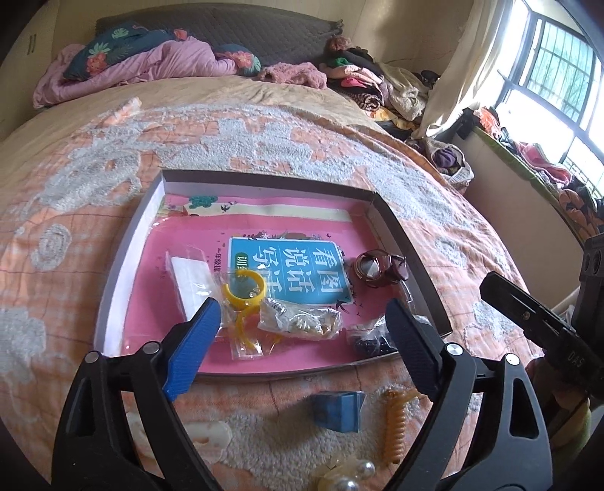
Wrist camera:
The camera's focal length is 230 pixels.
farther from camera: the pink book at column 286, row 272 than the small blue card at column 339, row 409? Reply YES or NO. YES
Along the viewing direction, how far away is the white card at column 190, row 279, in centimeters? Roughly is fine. 18 cm
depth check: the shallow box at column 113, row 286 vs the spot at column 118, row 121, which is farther the spot at column 118, row 121
